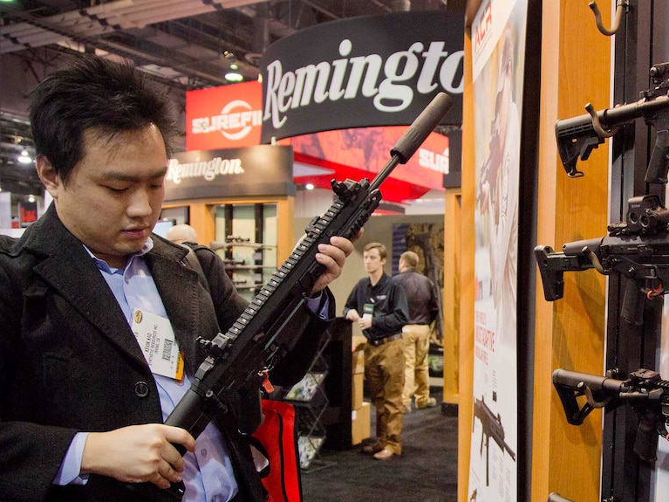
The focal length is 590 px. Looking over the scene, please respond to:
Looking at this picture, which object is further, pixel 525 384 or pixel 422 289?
pixel 422 289

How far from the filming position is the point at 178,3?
6.45 m

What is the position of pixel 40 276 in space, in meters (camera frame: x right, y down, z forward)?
(-0.56, 0.05, 1.12)

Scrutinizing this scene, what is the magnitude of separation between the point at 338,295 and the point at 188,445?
899 centimetres

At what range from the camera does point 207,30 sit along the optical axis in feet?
33.4

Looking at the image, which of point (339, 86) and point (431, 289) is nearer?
point (339, 86)

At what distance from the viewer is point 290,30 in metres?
9.11

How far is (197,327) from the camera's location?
4.15 feet

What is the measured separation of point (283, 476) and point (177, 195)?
637 cm

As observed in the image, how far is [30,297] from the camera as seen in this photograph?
1.09 metres

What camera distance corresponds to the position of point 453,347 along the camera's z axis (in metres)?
6.04

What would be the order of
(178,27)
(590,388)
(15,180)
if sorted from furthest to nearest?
(15,180), (178,27), (590,388)

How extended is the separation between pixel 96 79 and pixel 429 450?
4419mm

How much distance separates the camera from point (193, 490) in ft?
3.89

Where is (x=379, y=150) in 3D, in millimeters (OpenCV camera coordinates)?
(629, -1391, 8124)

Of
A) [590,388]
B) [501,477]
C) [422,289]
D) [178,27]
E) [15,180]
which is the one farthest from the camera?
[15,180]

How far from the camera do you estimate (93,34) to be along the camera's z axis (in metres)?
7.72

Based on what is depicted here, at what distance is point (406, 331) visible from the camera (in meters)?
6.24

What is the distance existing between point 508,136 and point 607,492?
0.73 m

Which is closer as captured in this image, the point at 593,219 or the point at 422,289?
the point at 593,219

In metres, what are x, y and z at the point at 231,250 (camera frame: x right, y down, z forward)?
(-1.28, -0.01, 7.24)

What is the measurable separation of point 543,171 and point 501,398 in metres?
0.55

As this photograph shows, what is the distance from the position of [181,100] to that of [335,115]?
29.8 feet
